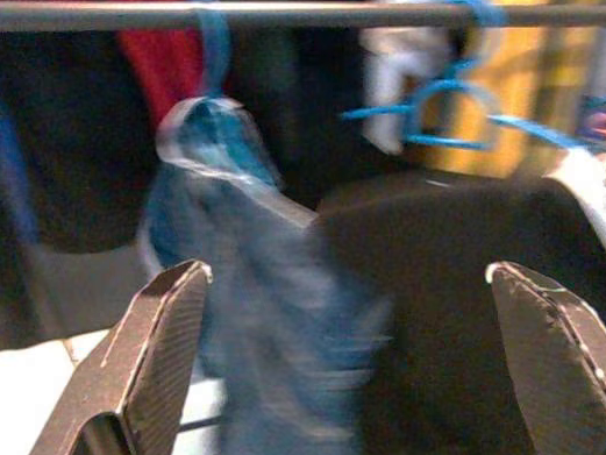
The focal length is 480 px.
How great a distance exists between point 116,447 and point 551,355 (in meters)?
0.072

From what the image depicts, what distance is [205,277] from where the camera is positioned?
112 mm

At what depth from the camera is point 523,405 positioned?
9.5cm

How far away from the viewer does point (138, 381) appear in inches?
2.85

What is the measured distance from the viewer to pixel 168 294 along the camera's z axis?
88 millimetres

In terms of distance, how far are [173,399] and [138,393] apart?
14 millimetres

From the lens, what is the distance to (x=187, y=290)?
0.314 ft

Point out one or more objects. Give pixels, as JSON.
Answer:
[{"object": "jeans", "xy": [255, 286]}]

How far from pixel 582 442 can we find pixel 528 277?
0.110 ft

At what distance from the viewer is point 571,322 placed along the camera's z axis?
0.079 m

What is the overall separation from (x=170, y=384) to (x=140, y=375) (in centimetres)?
1.1

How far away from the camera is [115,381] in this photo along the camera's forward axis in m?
0.071

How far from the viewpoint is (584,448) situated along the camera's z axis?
0.240 feet

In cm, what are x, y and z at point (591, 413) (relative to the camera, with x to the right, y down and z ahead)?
(4.4, 2.8, 7.0)

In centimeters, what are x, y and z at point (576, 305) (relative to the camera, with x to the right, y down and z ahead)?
(4.9, 1.4, 8.3)
